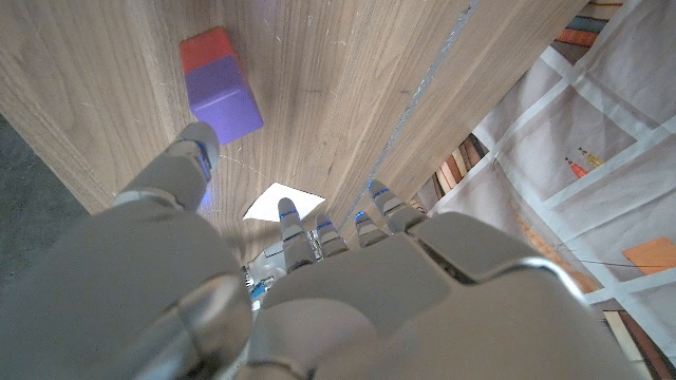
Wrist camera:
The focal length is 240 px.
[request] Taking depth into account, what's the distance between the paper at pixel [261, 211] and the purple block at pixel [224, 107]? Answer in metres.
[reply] 0.310 m
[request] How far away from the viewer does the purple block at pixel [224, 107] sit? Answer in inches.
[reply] 6.9 in
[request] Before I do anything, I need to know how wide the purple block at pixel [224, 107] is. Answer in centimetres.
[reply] 4.2 cm
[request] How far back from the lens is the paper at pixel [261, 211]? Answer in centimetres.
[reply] 46.5 cm
